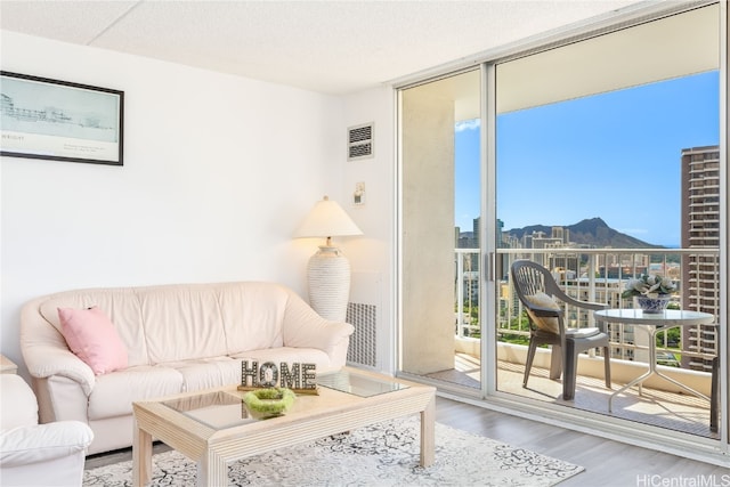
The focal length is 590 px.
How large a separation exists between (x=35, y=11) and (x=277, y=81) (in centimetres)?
187

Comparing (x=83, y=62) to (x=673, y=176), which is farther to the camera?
(x=83, y=62)

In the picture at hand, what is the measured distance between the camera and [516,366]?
4.05m

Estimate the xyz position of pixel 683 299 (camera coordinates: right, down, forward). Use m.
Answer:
(1.73, 0.30, 3.22)

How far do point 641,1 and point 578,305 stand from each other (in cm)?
176

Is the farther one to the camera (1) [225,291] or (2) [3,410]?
(1) [225,291]

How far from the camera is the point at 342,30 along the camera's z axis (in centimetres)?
356

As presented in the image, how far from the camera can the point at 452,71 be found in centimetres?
437

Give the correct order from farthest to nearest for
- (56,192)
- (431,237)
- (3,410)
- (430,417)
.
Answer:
(431,237), (56,192), (430,417), (3,410)

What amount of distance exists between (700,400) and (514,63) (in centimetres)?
236

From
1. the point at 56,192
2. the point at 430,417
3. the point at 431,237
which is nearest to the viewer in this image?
the point at 430,417

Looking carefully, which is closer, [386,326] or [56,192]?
[56,192]

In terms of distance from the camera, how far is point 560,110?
371cm

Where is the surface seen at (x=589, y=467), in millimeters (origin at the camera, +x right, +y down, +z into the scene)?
(1104, 1102, 2922)

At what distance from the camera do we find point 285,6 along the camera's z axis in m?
3.20

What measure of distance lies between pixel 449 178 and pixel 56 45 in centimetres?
283

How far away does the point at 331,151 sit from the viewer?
17.2ft

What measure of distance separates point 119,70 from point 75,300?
158 centimetres

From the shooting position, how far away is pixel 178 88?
4.32 meters

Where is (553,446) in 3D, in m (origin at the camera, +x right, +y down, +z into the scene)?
(1.03, 1.11, 3.23)

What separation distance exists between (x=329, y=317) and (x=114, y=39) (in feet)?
8.05

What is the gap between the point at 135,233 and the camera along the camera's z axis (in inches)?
161

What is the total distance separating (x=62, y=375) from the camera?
2945 millimetres
